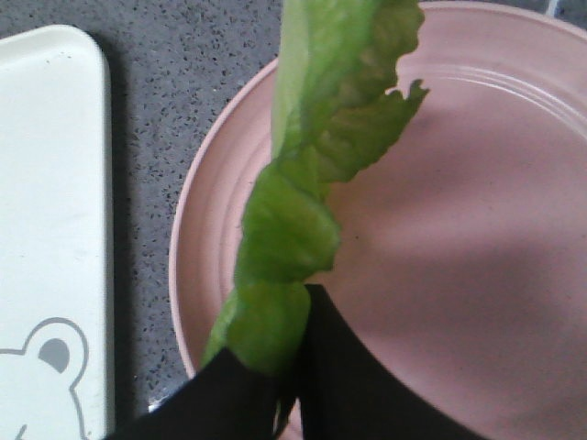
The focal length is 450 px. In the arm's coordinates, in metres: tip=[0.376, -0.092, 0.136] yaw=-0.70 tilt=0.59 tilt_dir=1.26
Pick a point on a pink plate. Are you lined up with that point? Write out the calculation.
Pink plate: pixel (457, 279)
Going straight down, the gripper lands at: (330, 307)
Offset right in the picture ≈ 0.049 m
Offset up in the picture ≈ 0.011 m
Picture right, in the arm's axes = (cos(yaw), sin(yaw)) = (cos(-0.70), sin(-0.70)) = (0.765, -0.644)
Picture up, in the arm's axes = (-sin(yaw), cos(yaw)) = (0.644, 0.765)
Move = offset right × picture right + offset up × picture up = 0.049 × (0.765, -0.644) + 0.011 × (0.644, 0.765) = (0.045, -0.023) m
Target = tip + move = (0.376, -0.092) + (0.045, -0.023) = (0.421, -0.115) m
Distance to move = √(0.045² + (-0.023)²) = 0.051 m
Lined up (within 0.02 m)? 0.051 ≥ 0.02, so no
